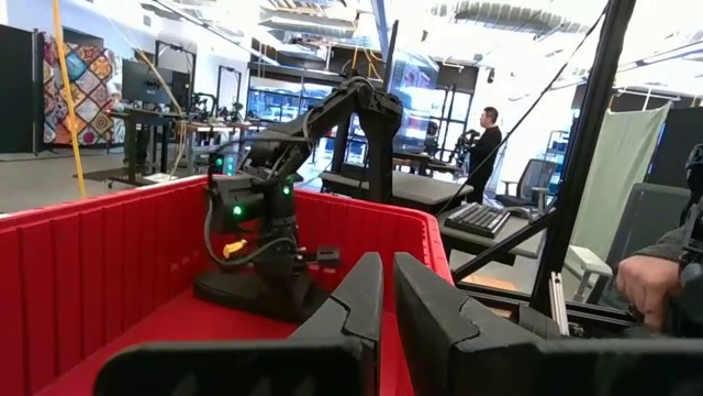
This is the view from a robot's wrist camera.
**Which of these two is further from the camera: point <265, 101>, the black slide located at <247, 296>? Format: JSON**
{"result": "point <265, 101>"}

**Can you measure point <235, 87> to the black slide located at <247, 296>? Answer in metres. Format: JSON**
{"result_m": 6.07}

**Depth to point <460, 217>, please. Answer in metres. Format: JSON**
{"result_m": 1.24}

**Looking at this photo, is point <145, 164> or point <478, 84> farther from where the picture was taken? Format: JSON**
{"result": "point <478, 84>"}

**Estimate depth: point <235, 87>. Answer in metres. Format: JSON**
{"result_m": 5.98}

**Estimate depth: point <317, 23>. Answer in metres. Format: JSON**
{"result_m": 5.72}

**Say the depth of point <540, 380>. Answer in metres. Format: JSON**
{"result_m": 0.04}

